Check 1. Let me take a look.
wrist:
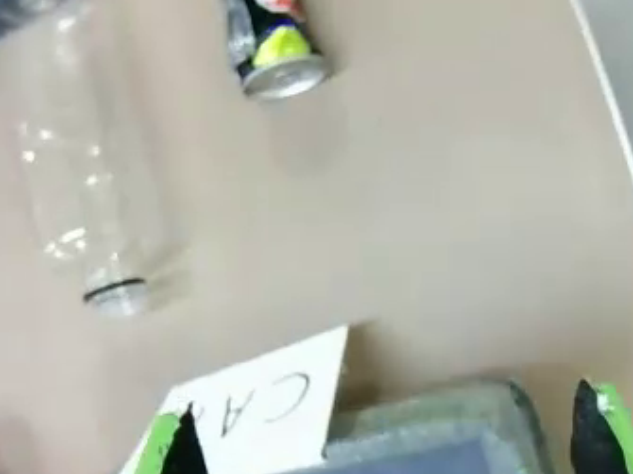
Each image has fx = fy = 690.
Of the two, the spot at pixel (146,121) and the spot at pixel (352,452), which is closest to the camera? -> The spot at pixel (352,452).
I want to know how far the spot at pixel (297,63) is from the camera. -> 0.397 m.
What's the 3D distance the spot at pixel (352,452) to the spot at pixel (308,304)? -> 0.101 m.
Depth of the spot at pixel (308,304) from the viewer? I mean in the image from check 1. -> 0.432 m.
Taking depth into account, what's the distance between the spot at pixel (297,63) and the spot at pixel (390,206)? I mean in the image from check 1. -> 0.102 m.
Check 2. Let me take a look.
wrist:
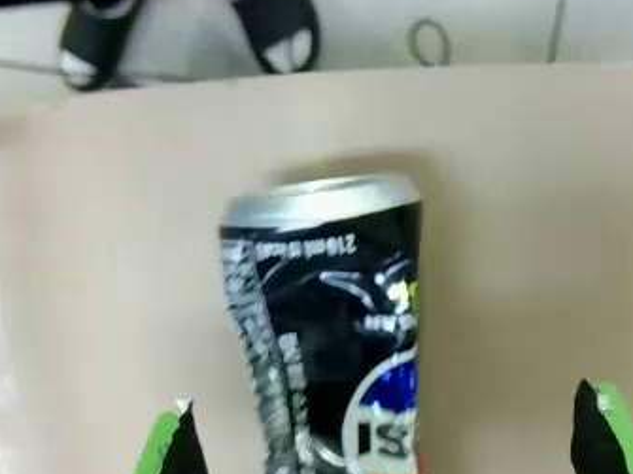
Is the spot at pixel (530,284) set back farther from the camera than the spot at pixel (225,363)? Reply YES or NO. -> NO.
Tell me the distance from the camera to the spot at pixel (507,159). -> 0.177 m.
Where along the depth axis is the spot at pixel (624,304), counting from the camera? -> 0.173 m.
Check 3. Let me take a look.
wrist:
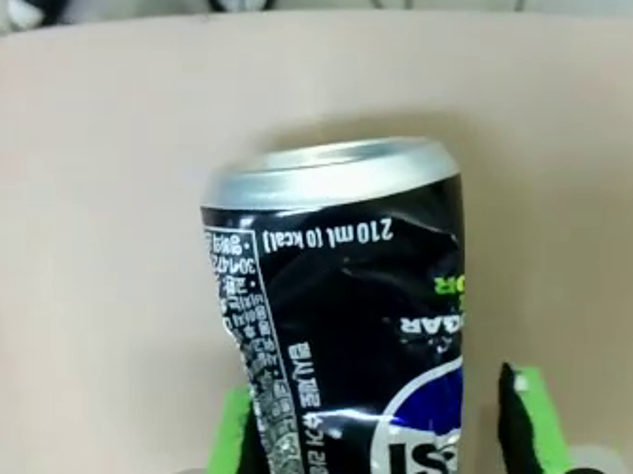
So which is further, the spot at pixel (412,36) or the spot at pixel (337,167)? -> The spot at pixel (412,36).
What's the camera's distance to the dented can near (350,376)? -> 0.114 m.
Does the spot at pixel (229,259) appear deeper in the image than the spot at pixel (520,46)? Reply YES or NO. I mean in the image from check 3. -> NO.
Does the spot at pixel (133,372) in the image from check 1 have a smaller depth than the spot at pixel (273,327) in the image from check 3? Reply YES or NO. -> NO.
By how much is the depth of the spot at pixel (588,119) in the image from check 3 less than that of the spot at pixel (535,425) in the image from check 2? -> 0.044 m.
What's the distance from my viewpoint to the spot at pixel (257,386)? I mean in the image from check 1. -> 0.388 m.
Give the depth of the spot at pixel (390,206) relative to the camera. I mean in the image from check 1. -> 0.415 m.
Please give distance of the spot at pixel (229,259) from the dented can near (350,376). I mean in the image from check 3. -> 0.028 m.
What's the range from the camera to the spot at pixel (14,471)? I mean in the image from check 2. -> 0.232 m.
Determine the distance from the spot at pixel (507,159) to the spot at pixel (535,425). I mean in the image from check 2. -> 0.076 m.
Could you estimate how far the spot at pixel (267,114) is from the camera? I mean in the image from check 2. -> 0.186 m.
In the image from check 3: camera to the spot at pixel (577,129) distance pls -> 0.142 m.
